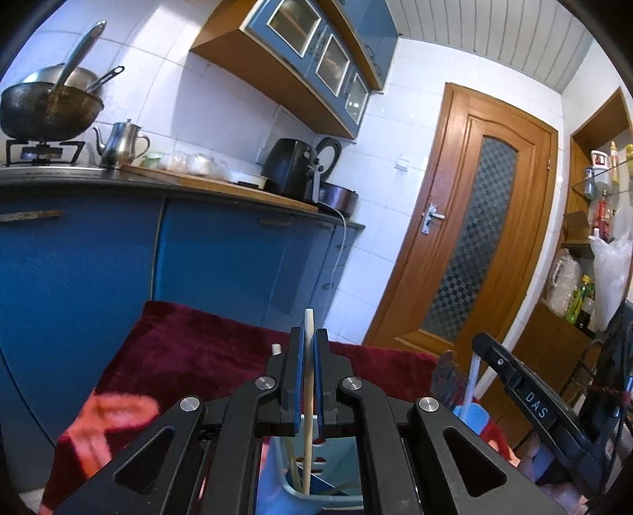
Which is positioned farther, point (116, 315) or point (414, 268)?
point (414, 268)

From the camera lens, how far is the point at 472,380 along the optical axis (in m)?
0.165

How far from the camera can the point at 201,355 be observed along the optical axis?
287 mm

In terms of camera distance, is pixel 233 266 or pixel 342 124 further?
pixel 342 124

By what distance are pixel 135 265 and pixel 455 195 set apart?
4.883 feet

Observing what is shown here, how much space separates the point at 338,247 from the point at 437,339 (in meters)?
0.838

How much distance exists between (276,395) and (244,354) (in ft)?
0.893

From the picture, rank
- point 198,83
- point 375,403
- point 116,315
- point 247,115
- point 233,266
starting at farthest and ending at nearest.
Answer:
point 247,115 > point 198,83 > point 233,266 > point 116,315 > point 375,403

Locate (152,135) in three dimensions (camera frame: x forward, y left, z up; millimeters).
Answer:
(660, 585, 502)

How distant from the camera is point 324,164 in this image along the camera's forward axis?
1410mm

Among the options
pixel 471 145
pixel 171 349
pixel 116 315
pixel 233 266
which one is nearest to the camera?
pixel 171 349

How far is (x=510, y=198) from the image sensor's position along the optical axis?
104.0cm

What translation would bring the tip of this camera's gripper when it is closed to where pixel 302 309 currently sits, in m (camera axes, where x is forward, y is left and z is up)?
(1.089, 0.041, -0.158)

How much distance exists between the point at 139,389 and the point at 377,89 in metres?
1.842

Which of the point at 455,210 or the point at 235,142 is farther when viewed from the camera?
the point at 455,210

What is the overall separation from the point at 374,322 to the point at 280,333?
1.196 meters

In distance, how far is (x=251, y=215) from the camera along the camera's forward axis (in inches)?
24.32

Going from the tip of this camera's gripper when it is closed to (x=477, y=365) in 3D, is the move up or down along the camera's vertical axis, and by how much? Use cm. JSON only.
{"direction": "down", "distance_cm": 4.8}

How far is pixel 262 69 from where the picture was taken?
0.725 meters

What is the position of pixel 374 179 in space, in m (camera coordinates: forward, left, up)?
(1.413, -0.397, 0.569)

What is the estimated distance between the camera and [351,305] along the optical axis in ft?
5.168

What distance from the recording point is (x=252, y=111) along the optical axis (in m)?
1.003

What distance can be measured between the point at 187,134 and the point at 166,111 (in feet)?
0.476

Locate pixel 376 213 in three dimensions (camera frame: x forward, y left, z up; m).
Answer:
(1.439, -0.399, 0.352)

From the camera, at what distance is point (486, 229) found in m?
1.139

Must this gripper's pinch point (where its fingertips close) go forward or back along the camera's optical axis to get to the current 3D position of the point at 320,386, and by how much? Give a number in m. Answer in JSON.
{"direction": "back", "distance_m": 0.047}

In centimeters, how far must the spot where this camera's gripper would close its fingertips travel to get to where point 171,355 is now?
23.4
